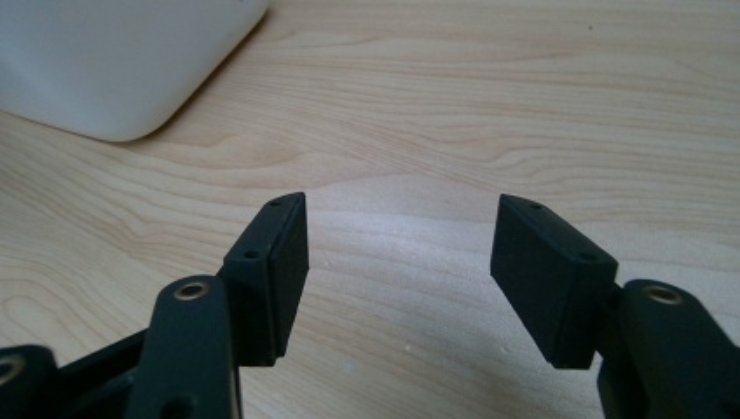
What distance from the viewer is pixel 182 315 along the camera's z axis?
62 millimetres

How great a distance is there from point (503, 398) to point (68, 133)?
0.310m

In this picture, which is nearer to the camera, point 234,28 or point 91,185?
point 91,185

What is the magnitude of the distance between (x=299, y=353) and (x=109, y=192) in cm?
16.0

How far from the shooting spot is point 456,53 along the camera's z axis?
215 mm

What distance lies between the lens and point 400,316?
141 mm

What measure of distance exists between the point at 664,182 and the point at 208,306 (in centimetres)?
16.6

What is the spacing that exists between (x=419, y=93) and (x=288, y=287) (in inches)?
5.94

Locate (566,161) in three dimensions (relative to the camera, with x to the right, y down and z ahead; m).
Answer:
(0.084, -0.020, 0.161)

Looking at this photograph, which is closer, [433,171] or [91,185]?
[433,171]

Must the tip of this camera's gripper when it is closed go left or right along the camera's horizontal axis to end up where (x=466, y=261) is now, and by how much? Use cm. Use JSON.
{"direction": "right", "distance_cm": 2.9}

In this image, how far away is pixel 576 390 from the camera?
0.116 metres

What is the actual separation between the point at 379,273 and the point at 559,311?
0.084 m

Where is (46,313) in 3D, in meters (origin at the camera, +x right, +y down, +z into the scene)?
(-0.155, 0.050, 0.181)

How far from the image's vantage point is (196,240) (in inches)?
7.25

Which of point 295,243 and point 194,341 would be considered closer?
point 194,341

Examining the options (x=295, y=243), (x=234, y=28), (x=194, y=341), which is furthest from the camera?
(x=234, y=28)

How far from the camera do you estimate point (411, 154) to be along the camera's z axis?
18.3 cm

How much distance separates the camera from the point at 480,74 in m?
0.201

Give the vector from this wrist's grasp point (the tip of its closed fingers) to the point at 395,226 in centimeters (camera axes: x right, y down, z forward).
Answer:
(0.2, 0.1, 5.1)

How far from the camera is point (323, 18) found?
0.880ft

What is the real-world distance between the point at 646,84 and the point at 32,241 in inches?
12.92

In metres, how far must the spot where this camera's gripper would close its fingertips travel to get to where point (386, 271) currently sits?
0.044

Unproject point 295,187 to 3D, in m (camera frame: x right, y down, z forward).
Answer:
(-0.036, -0.011, 0.188)

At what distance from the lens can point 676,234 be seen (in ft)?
0.441

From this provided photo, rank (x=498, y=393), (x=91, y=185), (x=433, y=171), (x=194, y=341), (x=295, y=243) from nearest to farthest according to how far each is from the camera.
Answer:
(x=194, y=341)
(x=295, y=243)
(x=498, y=393)
(x=433, y=171)
(x=91, y=185)

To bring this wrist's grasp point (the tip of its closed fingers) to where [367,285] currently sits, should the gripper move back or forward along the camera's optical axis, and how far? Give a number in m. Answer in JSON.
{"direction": "forward", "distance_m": 0.038}
